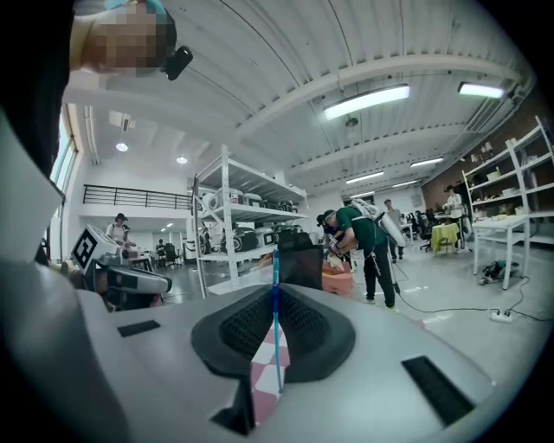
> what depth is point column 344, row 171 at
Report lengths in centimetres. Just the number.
387.1
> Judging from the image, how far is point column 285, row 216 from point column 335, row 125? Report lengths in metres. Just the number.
1.899
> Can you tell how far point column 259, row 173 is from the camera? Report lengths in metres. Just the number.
1.444
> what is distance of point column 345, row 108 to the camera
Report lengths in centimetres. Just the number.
119.5
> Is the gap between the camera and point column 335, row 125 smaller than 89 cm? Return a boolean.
false
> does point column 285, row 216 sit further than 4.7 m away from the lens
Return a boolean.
false
